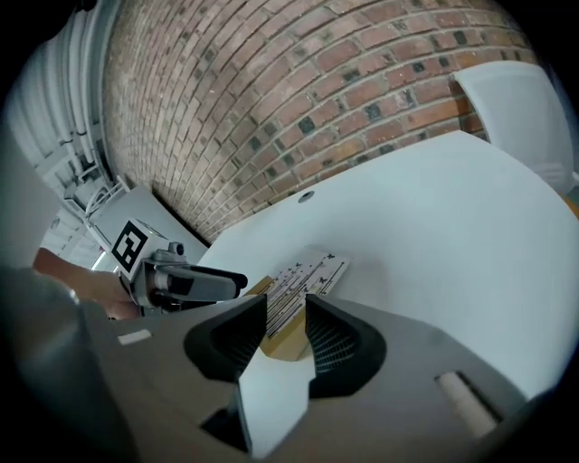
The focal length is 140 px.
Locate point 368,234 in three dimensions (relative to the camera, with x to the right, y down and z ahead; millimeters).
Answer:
(116, 7, 180)

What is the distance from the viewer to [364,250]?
0.168m

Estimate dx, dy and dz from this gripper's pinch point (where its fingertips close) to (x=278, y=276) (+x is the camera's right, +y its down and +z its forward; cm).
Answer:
(-0.9, 1.9, 9.8)

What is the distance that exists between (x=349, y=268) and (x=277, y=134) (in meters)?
0.427

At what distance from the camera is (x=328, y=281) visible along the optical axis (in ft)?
0.503

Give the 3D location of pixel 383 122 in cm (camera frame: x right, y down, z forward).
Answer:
(24.8, -28.1, 25.9)

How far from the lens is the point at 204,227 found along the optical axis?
1.003 metres

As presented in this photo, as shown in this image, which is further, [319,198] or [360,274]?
[319,198]

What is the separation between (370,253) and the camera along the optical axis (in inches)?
6.23

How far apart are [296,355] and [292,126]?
0.500 m

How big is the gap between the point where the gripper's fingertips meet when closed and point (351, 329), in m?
0.063

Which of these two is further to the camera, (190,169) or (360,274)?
(190,169)

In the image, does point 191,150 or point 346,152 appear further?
point 191,150

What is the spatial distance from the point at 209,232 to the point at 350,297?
1155 mm

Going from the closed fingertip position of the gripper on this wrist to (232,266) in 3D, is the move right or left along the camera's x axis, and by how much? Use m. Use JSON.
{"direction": "left", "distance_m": 0.169}

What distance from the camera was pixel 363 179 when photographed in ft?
0.939

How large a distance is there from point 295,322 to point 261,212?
1.771 ft

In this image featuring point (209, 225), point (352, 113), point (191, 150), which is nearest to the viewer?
point (352, 113)

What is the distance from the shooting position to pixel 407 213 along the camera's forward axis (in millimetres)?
156

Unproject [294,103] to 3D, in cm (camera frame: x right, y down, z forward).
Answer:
(1.7, -35.1, 29.8)

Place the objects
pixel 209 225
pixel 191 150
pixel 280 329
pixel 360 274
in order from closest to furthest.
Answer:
pixel 280 329
pixel 360 274
pixel 191 150
pixel 209 225

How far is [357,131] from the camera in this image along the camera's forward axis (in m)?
0.302

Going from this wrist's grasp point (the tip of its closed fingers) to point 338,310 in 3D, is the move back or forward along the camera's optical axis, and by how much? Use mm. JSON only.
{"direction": "back", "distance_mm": 31}

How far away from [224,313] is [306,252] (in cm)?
17.1

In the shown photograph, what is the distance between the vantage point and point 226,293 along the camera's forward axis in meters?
0.147

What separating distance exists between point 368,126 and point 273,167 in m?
0.331
